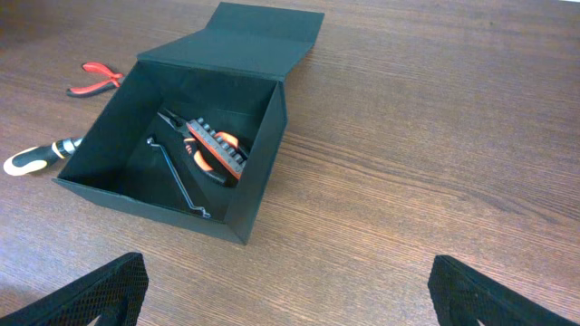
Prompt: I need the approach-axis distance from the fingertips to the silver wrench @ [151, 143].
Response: ~30 centimetres

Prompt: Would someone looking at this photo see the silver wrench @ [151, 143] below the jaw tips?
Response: No

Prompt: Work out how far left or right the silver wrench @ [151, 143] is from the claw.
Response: Left 19 centimetres

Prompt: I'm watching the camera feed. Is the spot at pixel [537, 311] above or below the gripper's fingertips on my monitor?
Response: Below

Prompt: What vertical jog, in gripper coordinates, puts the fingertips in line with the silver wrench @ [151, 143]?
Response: Down 7 centimetres

